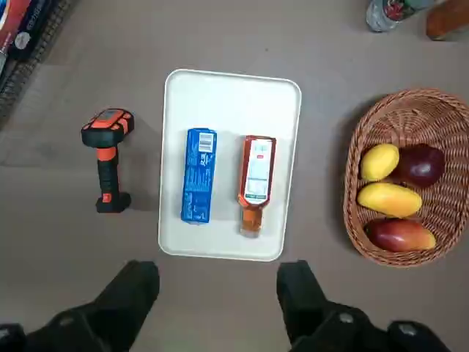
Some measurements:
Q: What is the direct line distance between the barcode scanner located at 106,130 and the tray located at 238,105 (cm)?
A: 24.6
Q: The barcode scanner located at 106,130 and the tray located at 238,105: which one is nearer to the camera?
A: barcode scanner
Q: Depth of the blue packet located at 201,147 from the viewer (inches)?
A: 20.3
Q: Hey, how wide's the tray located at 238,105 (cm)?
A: 26.8
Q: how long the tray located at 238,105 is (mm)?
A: 379
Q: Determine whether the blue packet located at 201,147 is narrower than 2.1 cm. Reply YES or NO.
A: NO.
